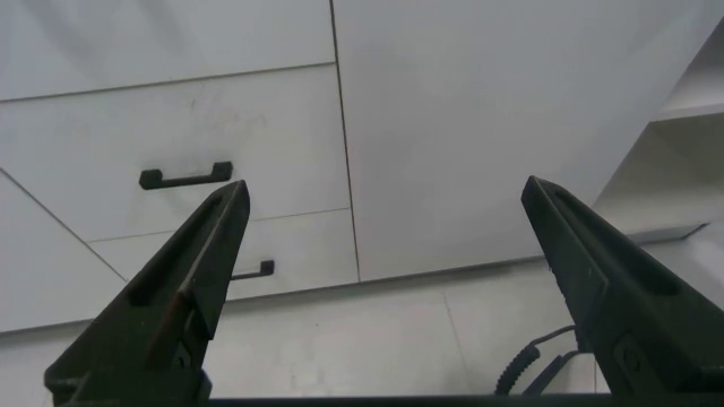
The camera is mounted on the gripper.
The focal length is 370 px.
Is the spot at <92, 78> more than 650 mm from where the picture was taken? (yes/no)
no

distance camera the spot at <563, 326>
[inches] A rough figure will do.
about 29 in

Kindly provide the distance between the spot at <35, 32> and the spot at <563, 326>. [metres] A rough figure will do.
about 0.88 m

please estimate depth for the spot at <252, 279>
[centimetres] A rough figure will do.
about 63 cm

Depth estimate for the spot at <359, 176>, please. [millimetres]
about 476 mm

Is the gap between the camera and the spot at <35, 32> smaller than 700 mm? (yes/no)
yes

